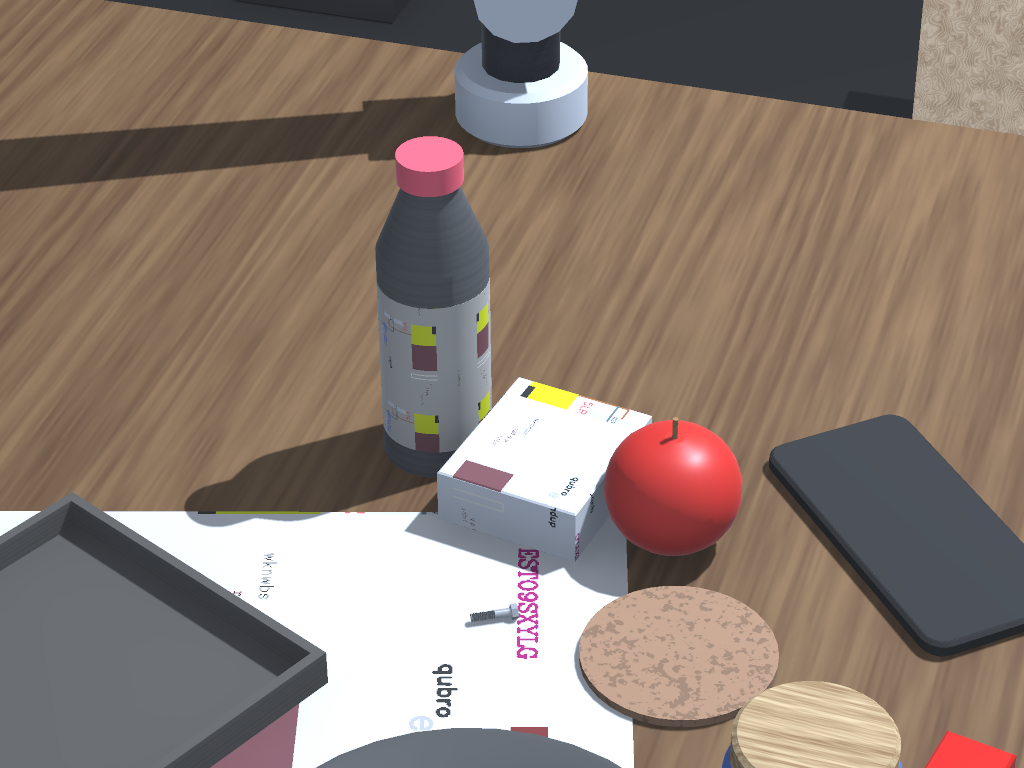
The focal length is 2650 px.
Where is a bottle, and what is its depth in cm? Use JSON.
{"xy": [432, 310], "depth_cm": 118.3}
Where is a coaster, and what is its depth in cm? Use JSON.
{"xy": [678, 655], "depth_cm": 113.2}
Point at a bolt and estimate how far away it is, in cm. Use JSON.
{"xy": [496, 613], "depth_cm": 115.4}
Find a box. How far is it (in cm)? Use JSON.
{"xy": [536, 468], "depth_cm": 119.8}
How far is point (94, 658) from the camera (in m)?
1.135
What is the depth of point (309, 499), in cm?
122.7
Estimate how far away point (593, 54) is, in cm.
343.1
